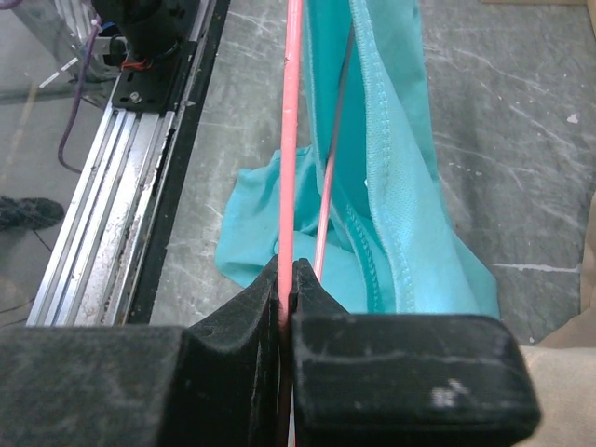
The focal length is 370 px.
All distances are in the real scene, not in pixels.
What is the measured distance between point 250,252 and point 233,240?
31 mm

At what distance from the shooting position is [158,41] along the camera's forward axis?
43.9cm

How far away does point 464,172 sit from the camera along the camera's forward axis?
397 millimetres

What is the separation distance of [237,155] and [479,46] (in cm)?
33.4

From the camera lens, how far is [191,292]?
364mm

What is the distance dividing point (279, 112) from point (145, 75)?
178mm

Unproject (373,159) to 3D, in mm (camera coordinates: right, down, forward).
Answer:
(27, -24, 144)

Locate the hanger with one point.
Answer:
(289, 140)

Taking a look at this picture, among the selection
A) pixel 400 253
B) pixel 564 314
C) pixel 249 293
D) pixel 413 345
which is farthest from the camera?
pixel 564 314

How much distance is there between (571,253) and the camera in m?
0.36

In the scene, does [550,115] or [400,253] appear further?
[550,115]

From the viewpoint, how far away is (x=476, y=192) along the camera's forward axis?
38.8 cm

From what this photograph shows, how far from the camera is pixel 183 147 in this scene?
1.432ft

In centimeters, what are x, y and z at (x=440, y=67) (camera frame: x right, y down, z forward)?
(16.7, -19.0, 45.0)

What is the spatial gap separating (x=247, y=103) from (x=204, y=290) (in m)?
0.23

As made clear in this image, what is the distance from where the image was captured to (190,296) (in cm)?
36.3

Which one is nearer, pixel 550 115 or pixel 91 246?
pixel 91 246

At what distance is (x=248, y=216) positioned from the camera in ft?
1.25
